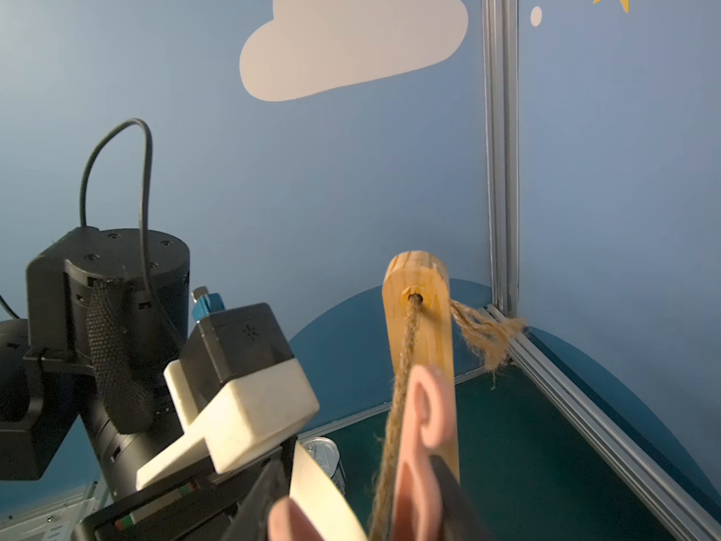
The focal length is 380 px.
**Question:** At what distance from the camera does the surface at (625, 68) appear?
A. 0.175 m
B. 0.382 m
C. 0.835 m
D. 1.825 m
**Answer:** B

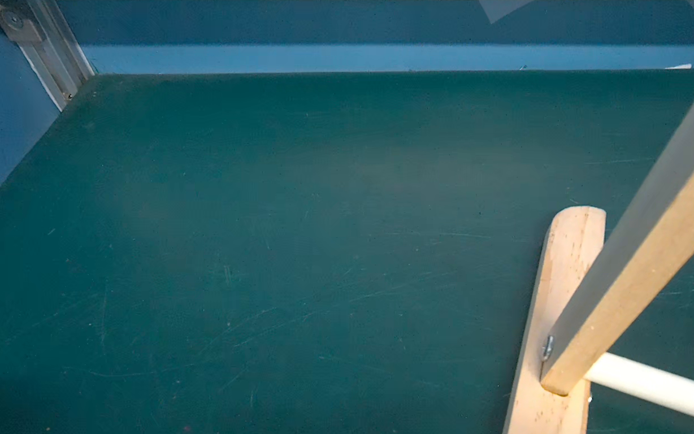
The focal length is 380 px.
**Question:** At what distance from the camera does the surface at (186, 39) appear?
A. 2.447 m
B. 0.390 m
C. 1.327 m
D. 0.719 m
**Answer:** B

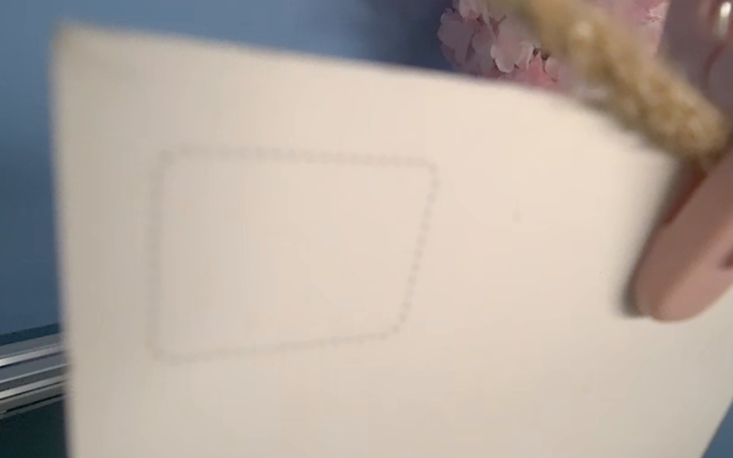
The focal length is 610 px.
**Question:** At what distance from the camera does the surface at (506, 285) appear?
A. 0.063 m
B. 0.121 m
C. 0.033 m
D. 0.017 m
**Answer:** A

